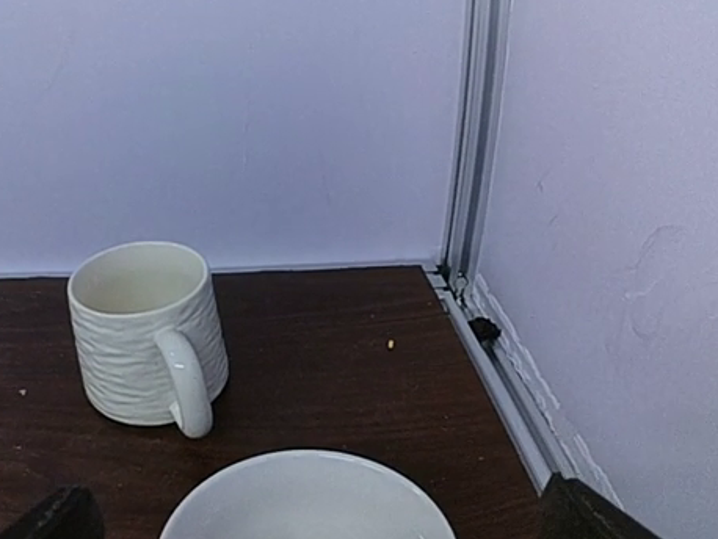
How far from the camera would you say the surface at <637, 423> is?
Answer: Roughly 287mm.
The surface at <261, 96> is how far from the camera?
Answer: Roughly 440mm.
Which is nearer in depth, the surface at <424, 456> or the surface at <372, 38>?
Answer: The surface at <424, 456>.
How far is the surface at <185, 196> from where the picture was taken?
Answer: Roughly 469mm.
